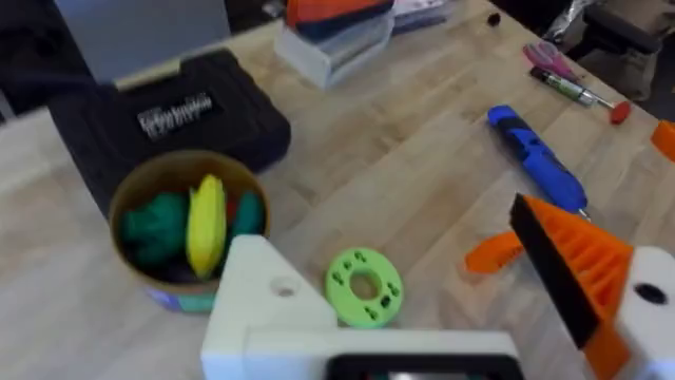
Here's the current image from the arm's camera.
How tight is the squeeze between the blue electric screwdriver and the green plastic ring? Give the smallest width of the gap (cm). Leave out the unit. 28
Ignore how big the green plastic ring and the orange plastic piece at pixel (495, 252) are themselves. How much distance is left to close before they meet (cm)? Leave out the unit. 10
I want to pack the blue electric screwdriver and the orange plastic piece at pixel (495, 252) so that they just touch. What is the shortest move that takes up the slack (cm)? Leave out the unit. 16
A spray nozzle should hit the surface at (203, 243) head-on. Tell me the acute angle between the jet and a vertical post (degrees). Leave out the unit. 35
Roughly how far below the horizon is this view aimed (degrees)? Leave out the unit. 55
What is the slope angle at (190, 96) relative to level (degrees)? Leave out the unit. 1
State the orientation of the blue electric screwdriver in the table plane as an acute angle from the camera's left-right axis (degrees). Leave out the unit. 67
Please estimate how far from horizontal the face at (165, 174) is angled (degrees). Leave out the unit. 72
